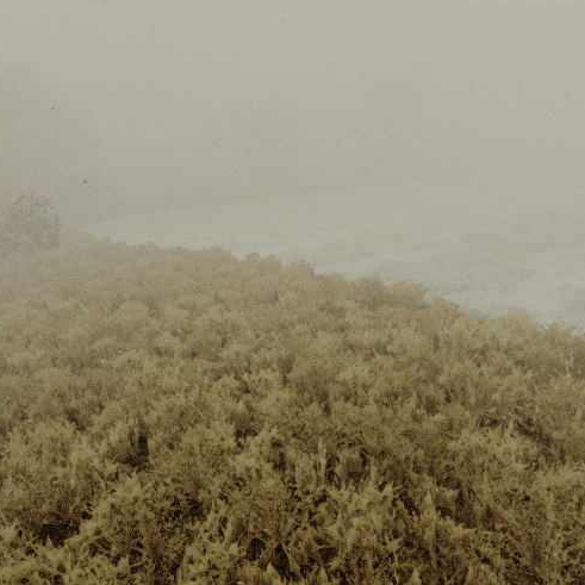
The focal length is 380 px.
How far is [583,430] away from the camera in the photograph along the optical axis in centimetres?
360

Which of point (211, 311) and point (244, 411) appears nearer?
point (244, 411)

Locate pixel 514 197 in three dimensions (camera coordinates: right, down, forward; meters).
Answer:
(14.61, -6.36, 25.58)

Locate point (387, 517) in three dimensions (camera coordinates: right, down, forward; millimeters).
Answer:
(721, 1710, 2993)

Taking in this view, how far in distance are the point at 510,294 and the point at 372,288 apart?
3318 millimetres

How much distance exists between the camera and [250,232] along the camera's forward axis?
2437 cm

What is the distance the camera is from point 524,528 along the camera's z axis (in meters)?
2.90

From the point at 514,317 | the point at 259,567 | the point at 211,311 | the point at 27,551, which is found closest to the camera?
the point at 259,567

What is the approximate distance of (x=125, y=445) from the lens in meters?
4.61

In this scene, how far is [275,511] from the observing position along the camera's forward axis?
11.2 feet

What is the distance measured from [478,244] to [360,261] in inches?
166

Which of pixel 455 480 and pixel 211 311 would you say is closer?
pixel 455 480

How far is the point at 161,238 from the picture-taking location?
2646cm

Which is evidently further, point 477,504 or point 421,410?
point 421,410

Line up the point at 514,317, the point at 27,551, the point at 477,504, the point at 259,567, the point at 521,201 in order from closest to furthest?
the point at 259,567
the point at 477,504
the point at 27,551
the point at 514,317
the point at 521,201

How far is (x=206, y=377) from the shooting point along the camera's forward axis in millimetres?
5795

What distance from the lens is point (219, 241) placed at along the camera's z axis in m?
22.2

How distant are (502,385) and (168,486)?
374 cm
